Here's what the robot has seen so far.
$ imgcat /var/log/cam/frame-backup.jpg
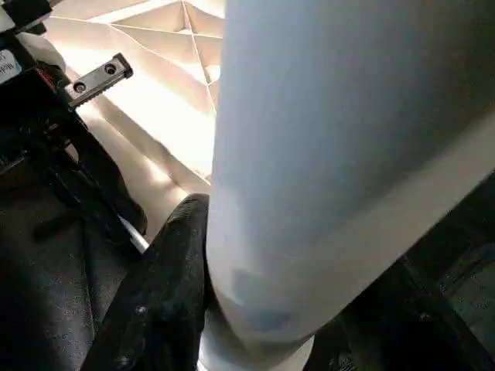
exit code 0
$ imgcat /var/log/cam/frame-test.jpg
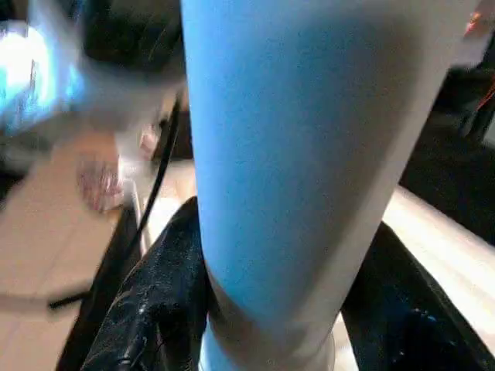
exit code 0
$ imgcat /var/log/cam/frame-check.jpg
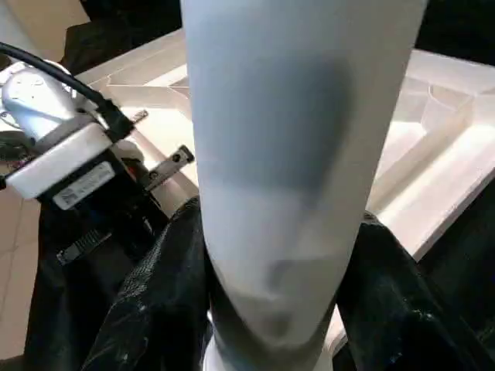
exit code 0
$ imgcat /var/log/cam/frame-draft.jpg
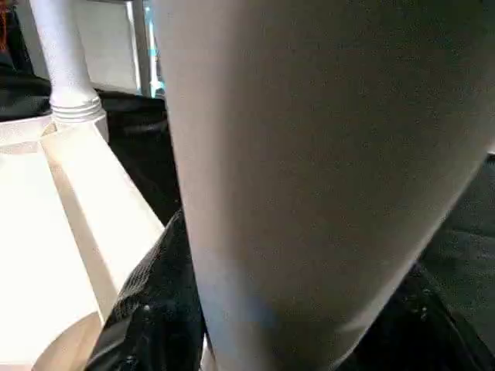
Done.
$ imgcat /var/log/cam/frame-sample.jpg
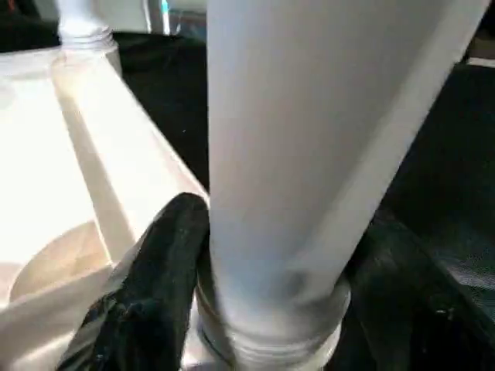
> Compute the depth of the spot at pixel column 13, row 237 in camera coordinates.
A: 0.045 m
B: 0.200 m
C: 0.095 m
B
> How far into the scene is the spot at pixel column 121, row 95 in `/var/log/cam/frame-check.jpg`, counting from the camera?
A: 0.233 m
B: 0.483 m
B
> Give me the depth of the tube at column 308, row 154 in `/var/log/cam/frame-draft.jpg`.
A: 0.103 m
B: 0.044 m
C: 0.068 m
B
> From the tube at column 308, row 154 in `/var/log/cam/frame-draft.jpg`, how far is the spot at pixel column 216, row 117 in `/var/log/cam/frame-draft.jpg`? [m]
0.015 m
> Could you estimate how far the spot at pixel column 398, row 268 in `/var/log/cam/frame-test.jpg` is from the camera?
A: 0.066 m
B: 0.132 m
A
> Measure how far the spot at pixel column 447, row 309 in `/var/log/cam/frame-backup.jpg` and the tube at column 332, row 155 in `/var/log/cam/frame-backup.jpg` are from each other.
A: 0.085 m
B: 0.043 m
B
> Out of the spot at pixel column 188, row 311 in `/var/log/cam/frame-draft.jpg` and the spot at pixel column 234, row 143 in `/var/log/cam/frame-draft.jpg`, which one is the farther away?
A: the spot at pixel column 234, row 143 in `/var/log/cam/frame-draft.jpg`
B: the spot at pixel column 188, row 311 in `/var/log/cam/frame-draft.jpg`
B
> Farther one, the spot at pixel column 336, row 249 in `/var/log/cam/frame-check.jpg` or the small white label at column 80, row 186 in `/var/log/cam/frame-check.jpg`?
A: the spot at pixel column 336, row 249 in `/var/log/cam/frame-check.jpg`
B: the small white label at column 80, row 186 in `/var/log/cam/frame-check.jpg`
B
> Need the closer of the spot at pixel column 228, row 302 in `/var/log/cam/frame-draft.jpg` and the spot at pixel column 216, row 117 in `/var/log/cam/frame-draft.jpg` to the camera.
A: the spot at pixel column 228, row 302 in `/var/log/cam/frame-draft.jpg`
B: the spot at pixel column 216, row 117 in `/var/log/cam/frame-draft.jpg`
B
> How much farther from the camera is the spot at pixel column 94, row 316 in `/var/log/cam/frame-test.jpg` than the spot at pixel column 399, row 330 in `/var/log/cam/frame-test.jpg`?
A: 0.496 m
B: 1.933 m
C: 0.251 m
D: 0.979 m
C
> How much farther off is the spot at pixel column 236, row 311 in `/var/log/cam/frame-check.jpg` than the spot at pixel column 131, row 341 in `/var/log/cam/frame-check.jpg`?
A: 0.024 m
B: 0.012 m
A
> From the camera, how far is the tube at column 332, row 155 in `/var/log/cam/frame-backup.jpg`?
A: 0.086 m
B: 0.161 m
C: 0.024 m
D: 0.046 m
D
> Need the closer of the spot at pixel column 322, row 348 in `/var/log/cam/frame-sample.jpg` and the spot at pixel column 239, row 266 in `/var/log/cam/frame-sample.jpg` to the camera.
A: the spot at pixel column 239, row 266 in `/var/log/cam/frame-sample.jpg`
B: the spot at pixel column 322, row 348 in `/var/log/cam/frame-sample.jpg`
A
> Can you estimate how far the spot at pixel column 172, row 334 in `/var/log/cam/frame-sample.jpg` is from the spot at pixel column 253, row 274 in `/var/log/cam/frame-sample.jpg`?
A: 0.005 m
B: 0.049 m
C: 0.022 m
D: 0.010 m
C
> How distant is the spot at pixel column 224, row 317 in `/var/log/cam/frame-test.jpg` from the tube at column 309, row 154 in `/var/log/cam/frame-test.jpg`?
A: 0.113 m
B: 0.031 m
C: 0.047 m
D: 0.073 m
C
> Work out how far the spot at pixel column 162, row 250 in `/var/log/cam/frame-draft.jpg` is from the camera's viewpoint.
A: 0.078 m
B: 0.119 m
A
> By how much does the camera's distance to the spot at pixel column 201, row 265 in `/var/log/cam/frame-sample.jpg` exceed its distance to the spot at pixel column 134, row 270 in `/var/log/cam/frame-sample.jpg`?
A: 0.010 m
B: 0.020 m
B
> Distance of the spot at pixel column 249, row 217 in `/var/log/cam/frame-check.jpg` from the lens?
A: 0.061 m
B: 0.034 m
A
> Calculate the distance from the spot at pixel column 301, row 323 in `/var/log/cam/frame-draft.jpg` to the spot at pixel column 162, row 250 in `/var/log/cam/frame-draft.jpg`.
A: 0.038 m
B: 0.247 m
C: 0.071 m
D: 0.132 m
A
